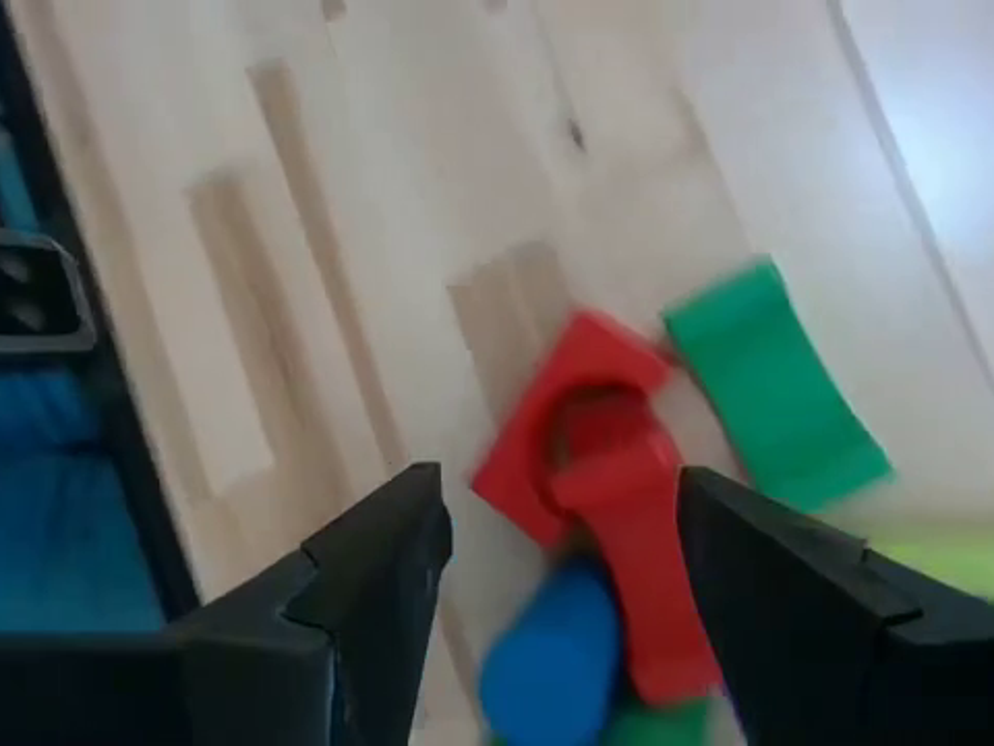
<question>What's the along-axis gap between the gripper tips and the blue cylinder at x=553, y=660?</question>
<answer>24 mm.</answer>
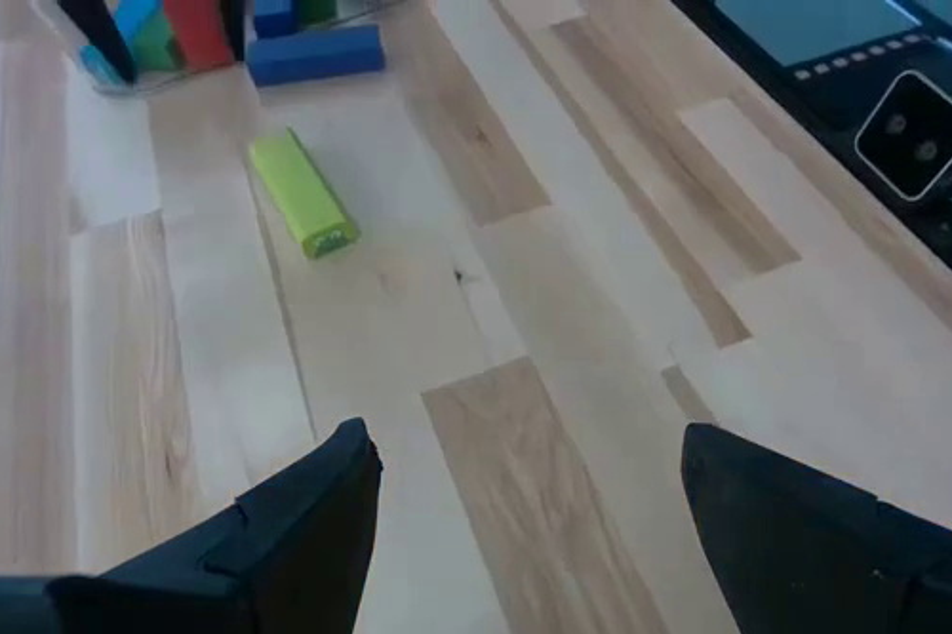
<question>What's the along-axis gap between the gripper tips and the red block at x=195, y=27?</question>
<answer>287 mm.</answer>
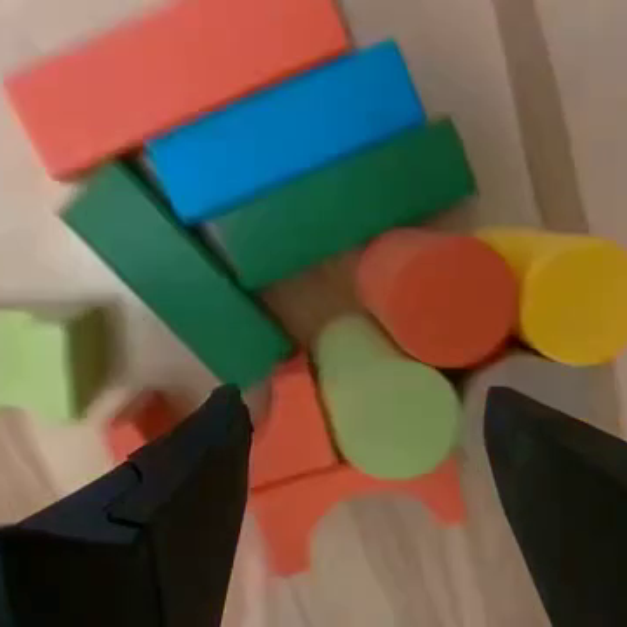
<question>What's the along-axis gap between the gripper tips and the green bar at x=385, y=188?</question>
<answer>72 mm.</answer>
